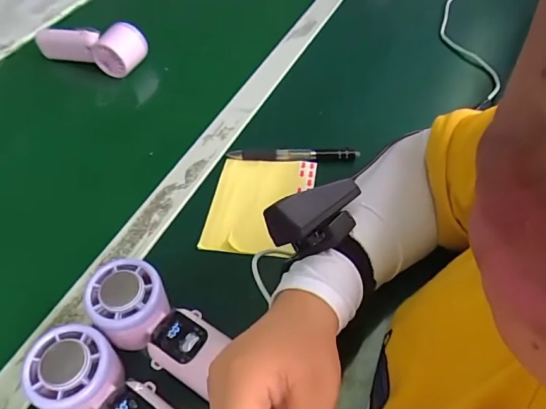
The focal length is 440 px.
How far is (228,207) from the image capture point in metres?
0.435

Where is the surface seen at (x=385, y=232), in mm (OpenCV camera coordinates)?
(82, 21, 321)

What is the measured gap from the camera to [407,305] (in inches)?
12.17

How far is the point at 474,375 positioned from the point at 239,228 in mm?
248

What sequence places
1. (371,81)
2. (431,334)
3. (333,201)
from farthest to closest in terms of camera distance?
(371,81) → (333,201) → (431,334)

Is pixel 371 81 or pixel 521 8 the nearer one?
pixel 371 81

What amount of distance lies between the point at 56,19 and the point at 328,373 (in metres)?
0.782

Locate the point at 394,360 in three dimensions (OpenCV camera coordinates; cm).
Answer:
(7.6, 9.8, 27.5)

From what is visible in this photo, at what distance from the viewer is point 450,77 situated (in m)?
0.736

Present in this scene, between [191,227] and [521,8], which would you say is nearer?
[191,227]

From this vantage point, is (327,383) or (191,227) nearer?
(327,383)

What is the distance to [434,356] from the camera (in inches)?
9.74

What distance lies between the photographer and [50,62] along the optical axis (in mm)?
664

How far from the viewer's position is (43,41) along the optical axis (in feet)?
2.120

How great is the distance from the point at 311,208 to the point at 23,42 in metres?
0.641

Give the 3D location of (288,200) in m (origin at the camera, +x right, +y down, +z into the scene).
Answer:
(0.010, -0.003, 0.290)

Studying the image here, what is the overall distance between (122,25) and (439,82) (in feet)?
1.661

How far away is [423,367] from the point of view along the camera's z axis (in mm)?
249

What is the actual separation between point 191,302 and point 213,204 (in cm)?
9.9

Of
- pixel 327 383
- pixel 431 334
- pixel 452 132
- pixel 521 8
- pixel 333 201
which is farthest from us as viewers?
pixel 521 8

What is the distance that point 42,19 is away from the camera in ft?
2.493

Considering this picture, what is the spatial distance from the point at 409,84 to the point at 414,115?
0.058m

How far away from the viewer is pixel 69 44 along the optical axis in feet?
2.064
